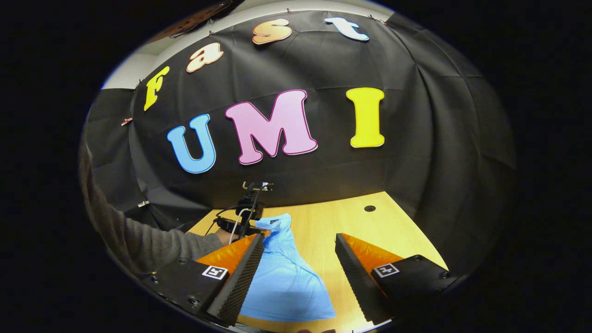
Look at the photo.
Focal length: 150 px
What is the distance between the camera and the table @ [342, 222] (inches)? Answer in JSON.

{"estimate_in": 23.9}

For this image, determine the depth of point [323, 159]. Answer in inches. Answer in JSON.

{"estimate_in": 26.3}

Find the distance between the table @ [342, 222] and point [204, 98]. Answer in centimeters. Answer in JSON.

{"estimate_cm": 92.9}

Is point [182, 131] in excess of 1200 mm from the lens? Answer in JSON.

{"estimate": false}

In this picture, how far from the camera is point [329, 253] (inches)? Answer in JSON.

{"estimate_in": 17.4}

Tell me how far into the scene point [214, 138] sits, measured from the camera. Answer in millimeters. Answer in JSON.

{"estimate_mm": 626}

